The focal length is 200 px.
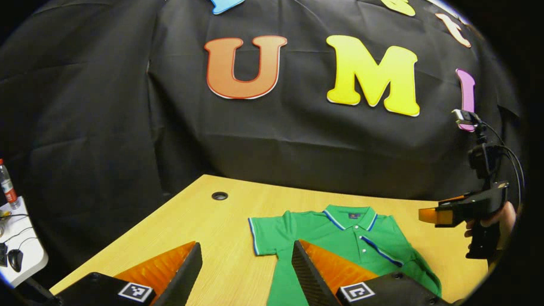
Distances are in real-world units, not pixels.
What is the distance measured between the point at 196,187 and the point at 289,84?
50.0 centimetres

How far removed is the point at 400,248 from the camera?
0.323m

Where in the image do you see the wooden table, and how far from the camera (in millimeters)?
(205, 230), 385 millimeters

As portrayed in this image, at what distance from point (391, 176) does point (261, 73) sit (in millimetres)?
613

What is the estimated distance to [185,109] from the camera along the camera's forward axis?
0.632 metres

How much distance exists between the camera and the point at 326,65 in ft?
1.822

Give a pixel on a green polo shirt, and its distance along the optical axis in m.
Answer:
(342, 237), 0.393 m

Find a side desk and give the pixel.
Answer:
(34, 253)

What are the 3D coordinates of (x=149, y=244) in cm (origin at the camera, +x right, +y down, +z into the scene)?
(-25.4, 21.7, 29.9)

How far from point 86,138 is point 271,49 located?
2.355 feet

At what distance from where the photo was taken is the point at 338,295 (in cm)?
6.4

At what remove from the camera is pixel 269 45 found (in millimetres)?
571

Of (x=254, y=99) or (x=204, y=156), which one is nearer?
(x=254, y=99)

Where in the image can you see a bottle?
(6, 180)

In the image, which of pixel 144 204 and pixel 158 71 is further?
pixel 144 204

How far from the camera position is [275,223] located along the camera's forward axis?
44.7 cm

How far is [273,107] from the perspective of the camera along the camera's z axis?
2.048 ft

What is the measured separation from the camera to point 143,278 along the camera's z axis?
0.066 m

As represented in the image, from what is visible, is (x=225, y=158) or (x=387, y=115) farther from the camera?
(x=225, y=158)

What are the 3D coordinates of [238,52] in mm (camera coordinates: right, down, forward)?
(-106, -413, 592)

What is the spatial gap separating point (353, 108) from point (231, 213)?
1.708 ft
